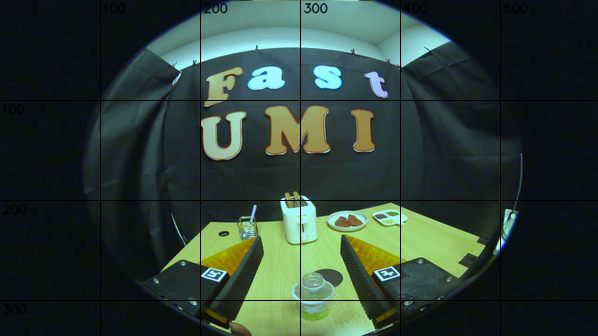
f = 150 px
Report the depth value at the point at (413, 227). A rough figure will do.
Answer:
50 cm
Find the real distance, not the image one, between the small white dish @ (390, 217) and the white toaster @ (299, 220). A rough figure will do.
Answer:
45 cm
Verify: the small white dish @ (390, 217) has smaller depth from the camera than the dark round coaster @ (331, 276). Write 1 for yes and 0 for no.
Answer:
0
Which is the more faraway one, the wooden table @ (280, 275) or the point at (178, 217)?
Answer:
the point at (178, 217)
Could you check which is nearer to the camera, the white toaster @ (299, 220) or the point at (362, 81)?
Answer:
the white toaster @ (299, 220)
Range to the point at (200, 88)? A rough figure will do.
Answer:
68 cm
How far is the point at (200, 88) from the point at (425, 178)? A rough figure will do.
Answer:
182 cm
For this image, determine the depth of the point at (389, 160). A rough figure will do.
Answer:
88 cm
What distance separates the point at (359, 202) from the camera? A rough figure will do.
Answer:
87 cm
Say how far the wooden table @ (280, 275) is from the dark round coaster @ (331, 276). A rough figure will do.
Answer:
14 cm
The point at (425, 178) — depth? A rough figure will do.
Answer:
94 cm
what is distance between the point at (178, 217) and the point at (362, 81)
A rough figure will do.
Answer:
165 cm
